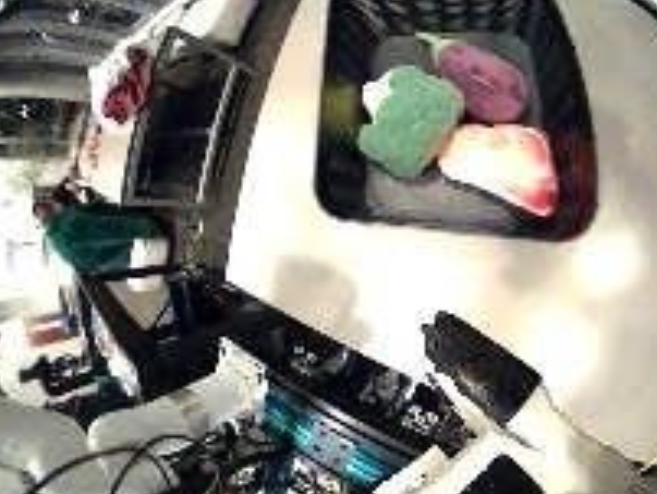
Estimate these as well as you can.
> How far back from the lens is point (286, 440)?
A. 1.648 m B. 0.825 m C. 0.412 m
C
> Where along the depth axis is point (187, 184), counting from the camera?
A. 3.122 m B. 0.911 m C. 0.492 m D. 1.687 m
D
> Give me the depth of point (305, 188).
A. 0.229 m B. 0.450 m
B
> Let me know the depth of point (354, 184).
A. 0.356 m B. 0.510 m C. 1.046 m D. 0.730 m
A
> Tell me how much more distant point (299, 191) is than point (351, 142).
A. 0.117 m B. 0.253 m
A
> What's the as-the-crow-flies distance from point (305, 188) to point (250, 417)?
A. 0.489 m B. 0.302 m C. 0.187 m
A
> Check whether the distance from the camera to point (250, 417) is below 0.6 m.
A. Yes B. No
A
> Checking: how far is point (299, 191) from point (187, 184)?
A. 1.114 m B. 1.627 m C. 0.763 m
B
